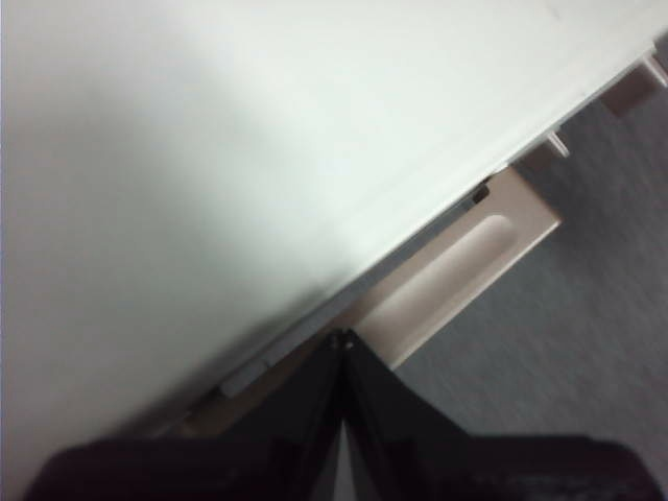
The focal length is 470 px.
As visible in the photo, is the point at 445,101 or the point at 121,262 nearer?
the point at 121,262

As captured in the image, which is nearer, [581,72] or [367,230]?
[367,230]

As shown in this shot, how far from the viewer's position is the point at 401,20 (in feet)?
0.481

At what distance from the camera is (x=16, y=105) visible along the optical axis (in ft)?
0.396

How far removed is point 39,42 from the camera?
12.2cm

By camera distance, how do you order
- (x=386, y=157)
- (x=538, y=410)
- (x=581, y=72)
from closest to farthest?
(x=386, y=157)
(x=581, y=72)
(x=538, y=410)

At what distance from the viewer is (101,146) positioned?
123 mm

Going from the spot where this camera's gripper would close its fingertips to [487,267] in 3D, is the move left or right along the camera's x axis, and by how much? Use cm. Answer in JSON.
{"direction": "right", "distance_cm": 4.4}

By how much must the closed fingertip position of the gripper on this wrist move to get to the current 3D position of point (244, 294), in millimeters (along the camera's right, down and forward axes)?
(-27, -18, 6)

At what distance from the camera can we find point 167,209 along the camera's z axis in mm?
125

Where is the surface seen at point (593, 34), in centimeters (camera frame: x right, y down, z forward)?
(8.9, -7.7, 16.8)

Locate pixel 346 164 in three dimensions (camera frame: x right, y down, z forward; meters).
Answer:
(0.001, -0.025, 0.138)

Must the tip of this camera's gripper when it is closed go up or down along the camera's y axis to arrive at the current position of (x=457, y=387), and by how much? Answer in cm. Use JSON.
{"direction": "down", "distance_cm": 6.7}

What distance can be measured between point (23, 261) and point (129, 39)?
0.063 metres

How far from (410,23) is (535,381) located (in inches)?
11.18

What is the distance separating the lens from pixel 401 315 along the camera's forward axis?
14.0cm

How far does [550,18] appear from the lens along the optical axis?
0.548 feet

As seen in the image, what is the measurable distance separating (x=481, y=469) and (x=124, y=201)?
0.352ft

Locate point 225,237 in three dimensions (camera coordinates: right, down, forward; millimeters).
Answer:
(-31, -4, 128)

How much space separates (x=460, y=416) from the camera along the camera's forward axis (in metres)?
0.330

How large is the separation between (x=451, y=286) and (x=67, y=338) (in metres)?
0.105

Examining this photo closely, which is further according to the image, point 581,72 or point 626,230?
point 626,230

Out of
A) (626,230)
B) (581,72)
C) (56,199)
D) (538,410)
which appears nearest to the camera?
(56,199)

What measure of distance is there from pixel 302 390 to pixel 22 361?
0.241 feet

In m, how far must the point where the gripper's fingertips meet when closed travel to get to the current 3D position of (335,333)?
0.009

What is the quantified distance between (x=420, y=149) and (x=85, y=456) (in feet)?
0.383

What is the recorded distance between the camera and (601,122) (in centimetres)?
41.5
